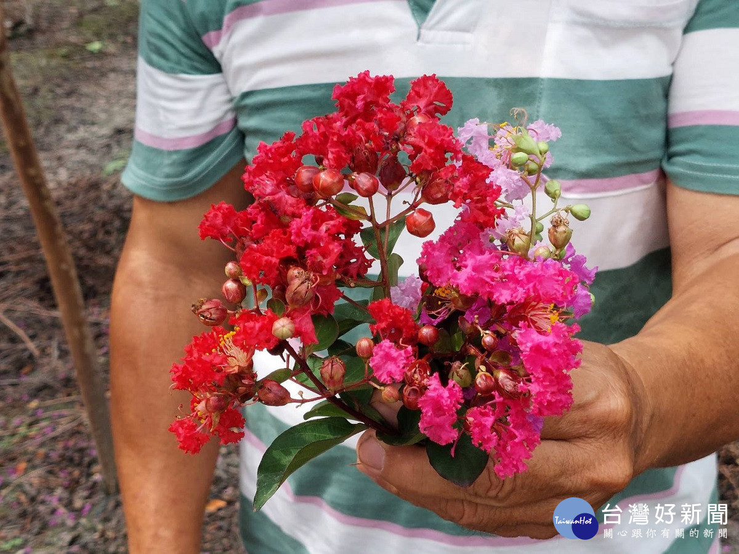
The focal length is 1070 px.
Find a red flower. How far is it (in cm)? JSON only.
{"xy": [393, 322], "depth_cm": 50.9}
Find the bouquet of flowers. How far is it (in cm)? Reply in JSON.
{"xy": [421, 322], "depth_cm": 54.9}
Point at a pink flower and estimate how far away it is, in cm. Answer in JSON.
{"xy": [440, 410], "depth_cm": 50.3}
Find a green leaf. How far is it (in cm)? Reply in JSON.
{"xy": [298, 451], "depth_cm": 55.3}
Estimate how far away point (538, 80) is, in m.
0.77
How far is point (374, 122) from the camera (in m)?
0.52
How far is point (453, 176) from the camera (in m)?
0.51
